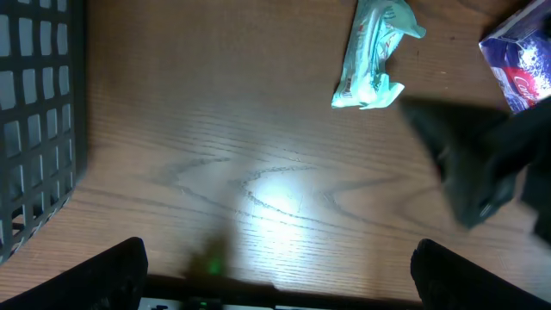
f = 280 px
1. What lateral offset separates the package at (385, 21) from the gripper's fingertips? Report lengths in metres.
right: 0.095 m
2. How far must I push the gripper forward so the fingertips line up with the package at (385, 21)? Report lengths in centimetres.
20.3 cm
